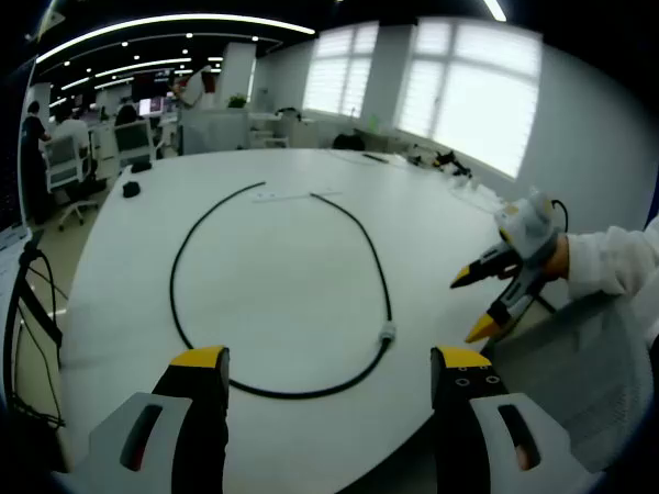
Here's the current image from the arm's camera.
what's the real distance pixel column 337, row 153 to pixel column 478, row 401 roughly 1.363 metres
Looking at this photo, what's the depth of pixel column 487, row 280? Its depth is about 0.459 metres.
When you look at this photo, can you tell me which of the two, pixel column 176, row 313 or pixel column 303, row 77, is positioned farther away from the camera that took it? Probably pixel column 303, row 77.
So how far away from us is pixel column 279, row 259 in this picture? Roughly 0.400 metres from the viewpoint.
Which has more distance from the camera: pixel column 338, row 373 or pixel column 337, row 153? It would be pixel column 337, row 153.
